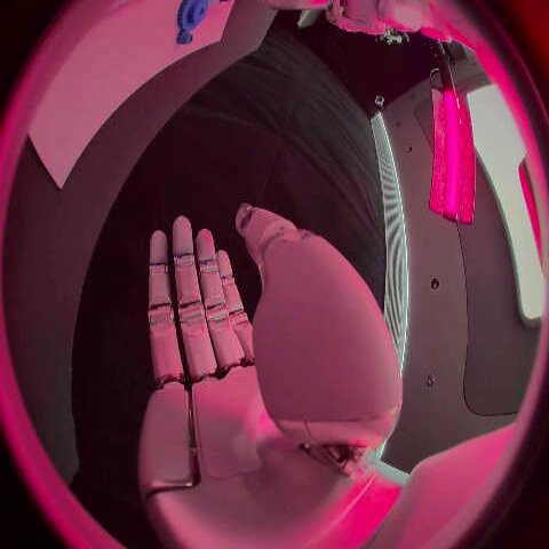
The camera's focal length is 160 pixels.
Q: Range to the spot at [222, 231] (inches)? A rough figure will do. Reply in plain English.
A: In this image, the depth of the spot at [222, 231] is roughly 23 in.
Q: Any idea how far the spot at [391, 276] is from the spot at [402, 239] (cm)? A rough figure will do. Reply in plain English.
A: A string stretched from the spot at [391, 276] to the spot at [402, 239] would measure 36 cm.
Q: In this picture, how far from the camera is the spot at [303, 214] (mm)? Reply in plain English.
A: From the viewpoint of this photo, the spot at [303, 214] is 823 mm away.
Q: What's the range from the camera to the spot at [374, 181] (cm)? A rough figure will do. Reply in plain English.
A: The camera sees the spot at [374, 181] at a depth of 137 cm.
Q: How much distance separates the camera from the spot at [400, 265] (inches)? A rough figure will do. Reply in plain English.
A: The camera sees the spot at [400, 265] at a depth of 46 in.
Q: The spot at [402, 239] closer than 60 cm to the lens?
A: nope
